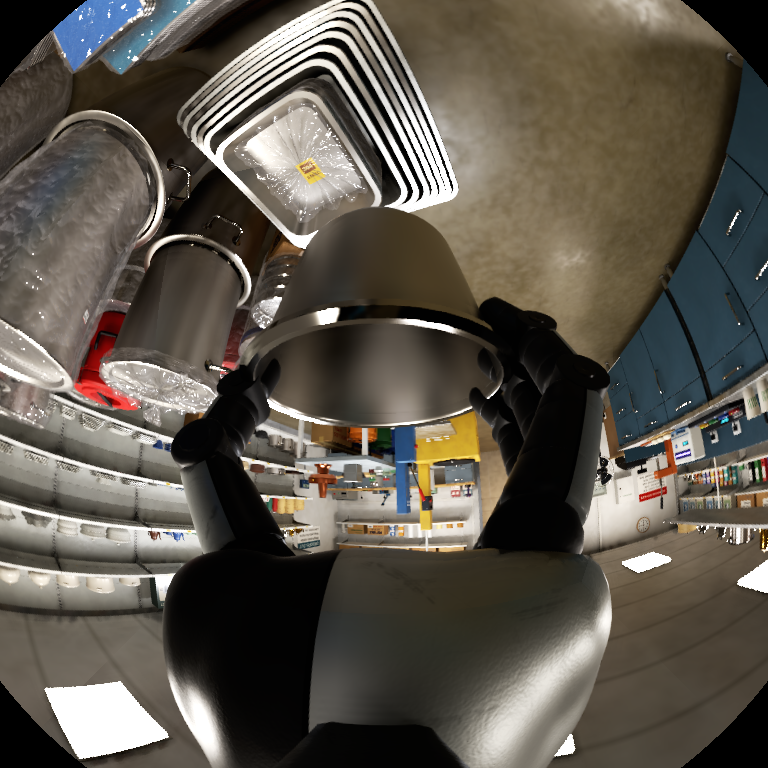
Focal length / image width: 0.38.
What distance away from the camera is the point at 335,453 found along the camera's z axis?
5.534 m

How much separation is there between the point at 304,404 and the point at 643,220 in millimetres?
1638

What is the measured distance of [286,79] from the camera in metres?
0.244

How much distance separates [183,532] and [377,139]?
3.446 m

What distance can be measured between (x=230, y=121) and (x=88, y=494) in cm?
301.8

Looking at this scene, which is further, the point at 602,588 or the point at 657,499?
the point at 657,499

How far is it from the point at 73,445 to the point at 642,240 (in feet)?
13.951

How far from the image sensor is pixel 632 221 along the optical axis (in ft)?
2.829

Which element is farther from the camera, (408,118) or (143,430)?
(143,430)

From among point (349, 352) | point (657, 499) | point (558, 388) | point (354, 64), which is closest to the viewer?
point (558, 388)

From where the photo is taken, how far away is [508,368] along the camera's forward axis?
10.3cm

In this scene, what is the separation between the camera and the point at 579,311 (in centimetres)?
156.9

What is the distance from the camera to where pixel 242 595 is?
0.030 metres

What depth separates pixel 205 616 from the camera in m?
0.027

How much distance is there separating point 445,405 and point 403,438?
7.158 ft

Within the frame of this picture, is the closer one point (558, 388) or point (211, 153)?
point (558, 388)

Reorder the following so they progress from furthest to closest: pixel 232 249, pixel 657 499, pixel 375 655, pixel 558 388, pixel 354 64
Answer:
pixel 657 499
pixel 232 249
pixel 354 64
pixel 558 388
pixel 375 655

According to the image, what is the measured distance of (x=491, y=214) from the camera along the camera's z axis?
99.5cm

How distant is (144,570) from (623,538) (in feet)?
22.591

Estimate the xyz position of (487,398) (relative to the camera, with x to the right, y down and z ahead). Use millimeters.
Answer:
(50, 7, 135)

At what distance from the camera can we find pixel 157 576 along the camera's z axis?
1653 mm

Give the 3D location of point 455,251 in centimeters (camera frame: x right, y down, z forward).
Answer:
(32.3, -59.9, 120.4)

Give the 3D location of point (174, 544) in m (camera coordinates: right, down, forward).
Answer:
(-2.257, 1.729, 2.248)
